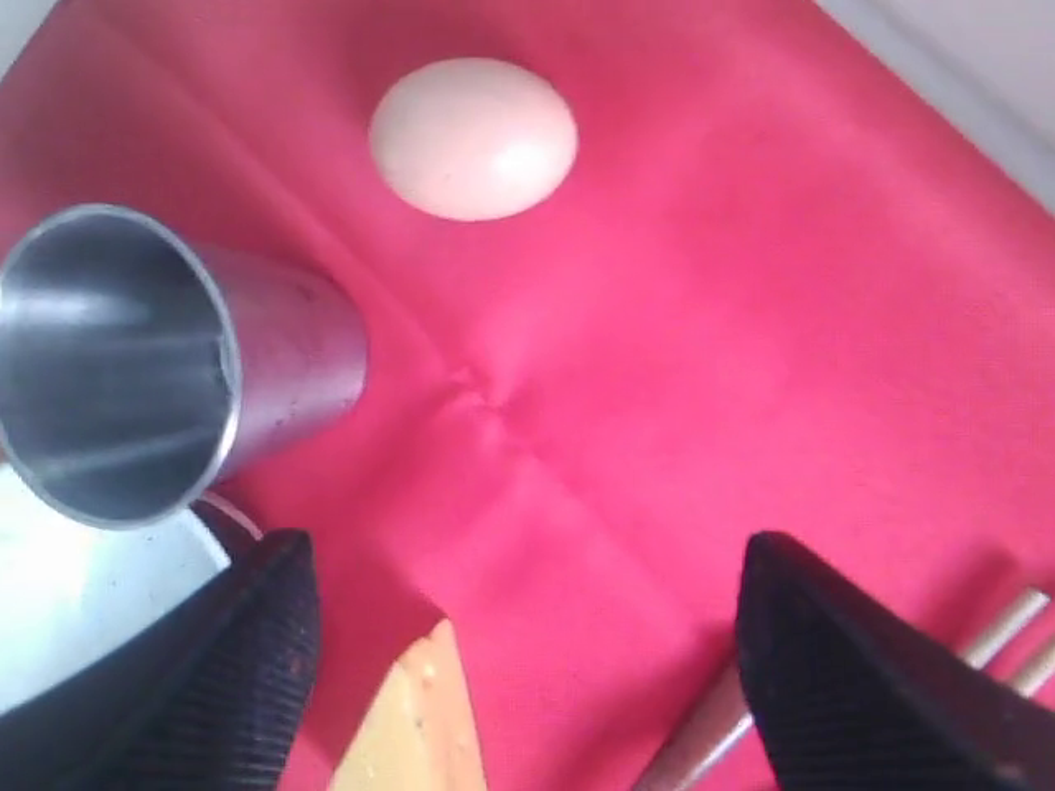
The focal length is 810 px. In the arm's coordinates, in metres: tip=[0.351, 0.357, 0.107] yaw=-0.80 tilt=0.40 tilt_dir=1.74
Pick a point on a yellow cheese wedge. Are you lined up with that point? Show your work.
Yellow cheese wedge: pixel (416, 742)
Going straight down, the gripper lands at: (662, 430)
Offset right in the picture ≈ -0.060 m
Offset up in the picture ≈ -0.088 m
Picture right, in the arm's axes = (cos(yaw), sin(yaw)) = (cos(-0.80), sin(-0.80)) = (0.697, -0.717)
Picture up, in the arm's axes = (-sin(yaw), cos(yaw)) = (0.717, 0.697)
Move = offset right · picture right + offset up · picture up = -0.060 · (0.697, -0.717) + (-0.088) · (0.717, 0.697) = (-0.105, -0.018) m
Target = tip + move = (0.351, 0.357) + (-0.105, -0.018) = (0.246, 0.339) m
Length of the move = √((-0.105)² + (-0.018)²) = 0.107 m
Lined up (within 0.02 m)? 0.107 ≥ 0.02, so no
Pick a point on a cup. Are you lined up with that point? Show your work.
Cup: pixel (167, 358)
Going straight down, the gripper lands at: (662, 430)
Offset right in the picture ≈ -0.156 m
Offset up in the picture ≈ 0.013 m
Picture right, in the arm's axes = (cos(yaw), sin(yaw)) = (cos(-0.80), sin(-0.80)) = (0.697, -0.717)
Picture up, in the arm's axes = (-sin(yaw), cos(yaw)) = (0.717, 0.697)
Move = offset right · picture right + offset up · picture up = -0.156 · (0.697, -0.717) + 0.013 · (0.717, 0.697) = (-0.099, 0.121) m
Target = tip + move = (0.351, 0.357) + (-0.099, 0.121) = (0.252, 0.478) m
Length of the move = √((-0.099)² + 0.121²) = 0.156 m
Lined up (within 0.02 m)? 0.156 ≥ 0.02, so no
